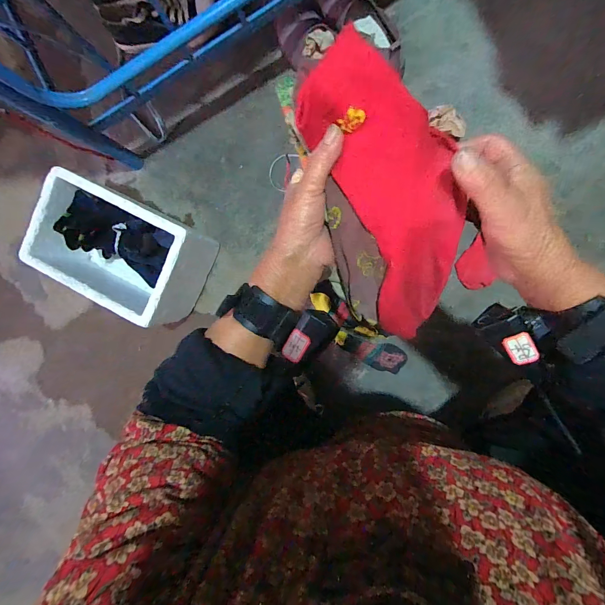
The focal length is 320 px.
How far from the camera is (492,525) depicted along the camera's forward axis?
0.634 feet

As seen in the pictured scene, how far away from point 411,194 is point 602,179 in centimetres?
55.0

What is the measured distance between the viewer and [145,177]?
69.0cm

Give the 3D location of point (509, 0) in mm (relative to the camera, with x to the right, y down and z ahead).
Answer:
(370, -540, 565)

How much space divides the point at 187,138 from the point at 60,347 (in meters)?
0.569

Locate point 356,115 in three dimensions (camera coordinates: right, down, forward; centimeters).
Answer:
(4.2, -14.5, 24.4)

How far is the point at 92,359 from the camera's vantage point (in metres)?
0.752

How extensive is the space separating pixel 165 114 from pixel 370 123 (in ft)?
1.927

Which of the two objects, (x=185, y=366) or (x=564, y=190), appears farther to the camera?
(x=564, y=190)

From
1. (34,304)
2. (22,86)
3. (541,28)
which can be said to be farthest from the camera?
(34,304)

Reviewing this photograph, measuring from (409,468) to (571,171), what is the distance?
627 millimetres

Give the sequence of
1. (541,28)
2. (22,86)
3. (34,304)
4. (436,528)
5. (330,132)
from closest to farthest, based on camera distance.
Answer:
(436,528), (330,132), (22,86), (541,28), (34,304)

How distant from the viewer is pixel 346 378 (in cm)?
65.1

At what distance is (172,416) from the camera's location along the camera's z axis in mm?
266

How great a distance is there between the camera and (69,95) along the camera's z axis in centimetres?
46.3

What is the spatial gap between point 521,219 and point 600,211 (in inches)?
20.79

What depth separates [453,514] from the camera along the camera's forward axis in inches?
8.07

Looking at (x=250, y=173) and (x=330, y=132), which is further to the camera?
(x=250, y=173)

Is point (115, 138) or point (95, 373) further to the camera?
point (95, 373)

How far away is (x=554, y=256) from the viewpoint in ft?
0.725

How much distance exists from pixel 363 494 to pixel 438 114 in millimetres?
595

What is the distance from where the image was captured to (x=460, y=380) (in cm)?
61.4

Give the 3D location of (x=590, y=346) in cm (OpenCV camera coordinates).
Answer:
(20.2, 3.1, 22.2)
